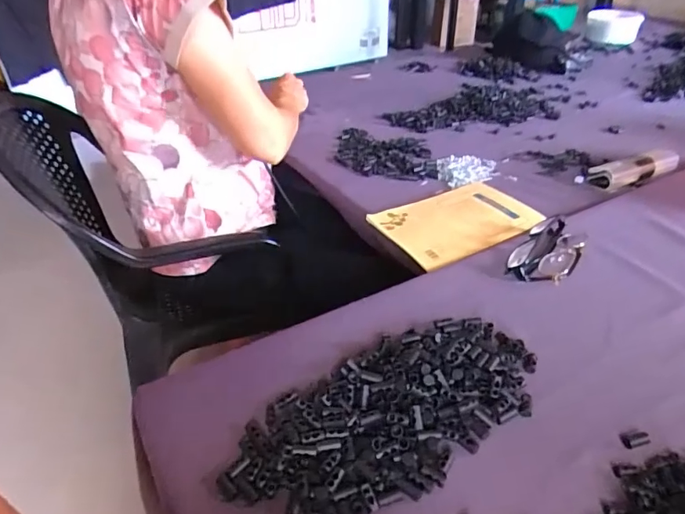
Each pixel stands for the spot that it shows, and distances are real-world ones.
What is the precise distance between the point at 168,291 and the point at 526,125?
79.0 centimetres

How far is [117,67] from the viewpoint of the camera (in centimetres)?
65.6

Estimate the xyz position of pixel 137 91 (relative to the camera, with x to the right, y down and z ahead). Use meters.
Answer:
(-0.285, -0.230, 0.678)

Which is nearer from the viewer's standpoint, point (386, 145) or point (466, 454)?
point (466, 454)

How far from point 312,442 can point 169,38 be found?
53.3 cm

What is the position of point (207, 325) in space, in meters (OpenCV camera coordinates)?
(-0.237, 0.120, 0.855)

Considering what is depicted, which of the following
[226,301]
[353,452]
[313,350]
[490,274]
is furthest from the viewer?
[226,301]

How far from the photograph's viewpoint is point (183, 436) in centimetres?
38.1

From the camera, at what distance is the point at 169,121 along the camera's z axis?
2.314ft

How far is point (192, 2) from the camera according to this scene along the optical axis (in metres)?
0.613

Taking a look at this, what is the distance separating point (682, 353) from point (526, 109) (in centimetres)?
76.3

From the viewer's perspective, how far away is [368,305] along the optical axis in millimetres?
508

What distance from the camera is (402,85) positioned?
1.392m

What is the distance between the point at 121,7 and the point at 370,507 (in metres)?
0.643

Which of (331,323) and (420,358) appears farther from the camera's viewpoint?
(331,323)

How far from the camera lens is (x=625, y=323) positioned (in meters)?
0.493

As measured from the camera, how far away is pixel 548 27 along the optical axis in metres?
1.459

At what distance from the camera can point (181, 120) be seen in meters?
0.721

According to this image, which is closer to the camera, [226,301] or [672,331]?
[672,331]

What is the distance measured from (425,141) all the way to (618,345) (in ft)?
1.859

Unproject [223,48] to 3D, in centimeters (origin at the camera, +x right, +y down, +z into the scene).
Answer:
(-15.3, -26.9, 62.9)

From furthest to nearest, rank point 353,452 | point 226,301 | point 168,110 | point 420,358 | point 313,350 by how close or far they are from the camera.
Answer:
point 226,301 → point 168,110 → point 313,350 → point 420,358 → point 353,452

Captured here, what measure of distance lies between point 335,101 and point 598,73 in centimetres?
73.1
